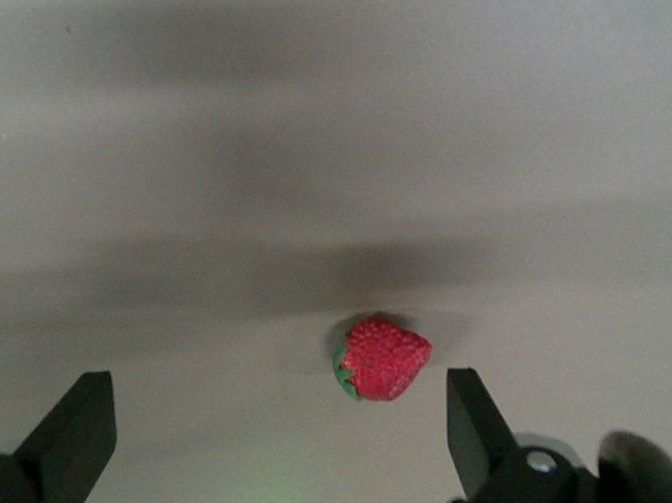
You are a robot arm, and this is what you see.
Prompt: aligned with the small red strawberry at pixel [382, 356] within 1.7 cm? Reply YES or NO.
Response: NO

